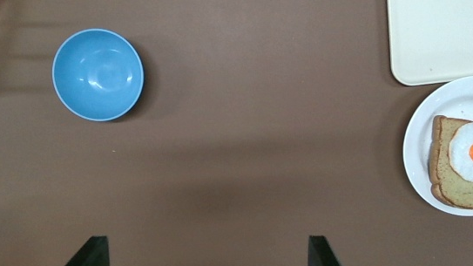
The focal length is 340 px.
### How far must the arm move sideways so the gripper is aligned with the blue bowl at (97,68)?
left 0.199 meters

### How far is the blue bowl in front of your fingers, counting only the direction they point?
0.373 meters

### Measure how far the blue bowl sits above or below the gripper's centerline in the wrist view.
up 0.104 meters

